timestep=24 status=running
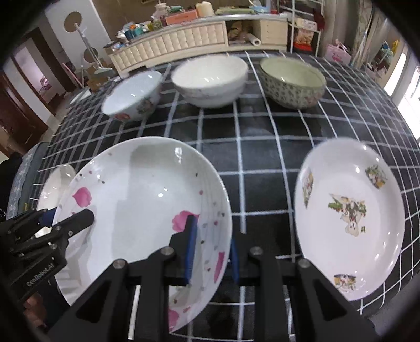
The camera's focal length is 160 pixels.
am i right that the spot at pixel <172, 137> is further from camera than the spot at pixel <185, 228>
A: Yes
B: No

A

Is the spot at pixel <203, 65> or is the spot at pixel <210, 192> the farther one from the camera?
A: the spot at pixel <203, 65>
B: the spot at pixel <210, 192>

A

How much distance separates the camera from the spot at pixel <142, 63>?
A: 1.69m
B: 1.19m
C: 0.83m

B

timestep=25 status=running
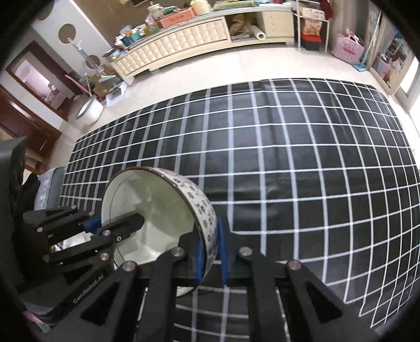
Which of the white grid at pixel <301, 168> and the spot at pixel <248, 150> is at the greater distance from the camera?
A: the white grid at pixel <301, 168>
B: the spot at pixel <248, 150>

B

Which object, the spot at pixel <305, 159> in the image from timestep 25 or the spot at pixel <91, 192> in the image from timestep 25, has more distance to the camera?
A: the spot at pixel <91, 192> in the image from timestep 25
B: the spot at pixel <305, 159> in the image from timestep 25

A

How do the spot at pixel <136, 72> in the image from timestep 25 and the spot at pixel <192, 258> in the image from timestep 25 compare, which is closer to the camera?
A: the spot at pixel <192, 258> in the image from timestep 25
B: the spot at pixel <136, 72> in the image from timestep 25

A

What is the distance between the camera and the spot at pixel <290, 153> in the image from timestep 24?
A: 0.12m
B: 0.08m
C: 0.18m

C

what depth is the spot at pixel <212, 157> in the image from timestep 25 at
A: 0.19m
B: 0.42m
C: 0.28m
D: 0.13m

C

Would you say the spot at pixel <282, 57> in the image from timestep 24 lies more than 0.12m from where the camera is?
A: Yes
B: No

A

